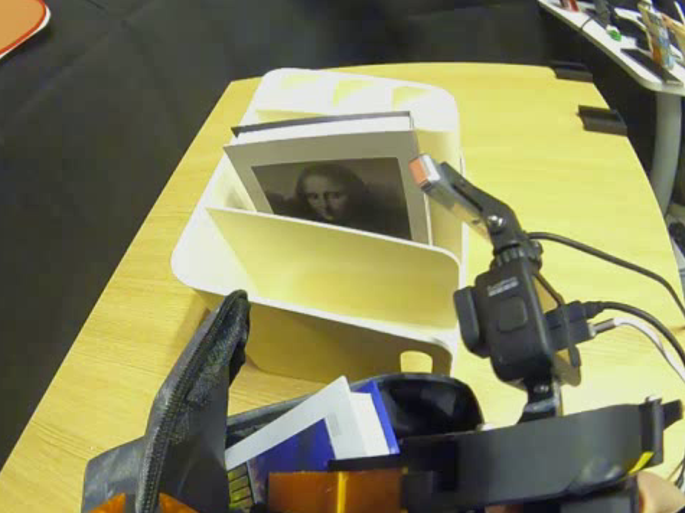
What's the depth to point (95, 407)? Answer in a sentence.
Answer: It's about 19.4 inches away.
What's the depth to point (25, 329)? Answer in a sentence.
Answer: It's about 18.1 inches away.
What's the depth to point (217, 244)? Answer in a sentence.
Answer: It's about 17.0 inches away.
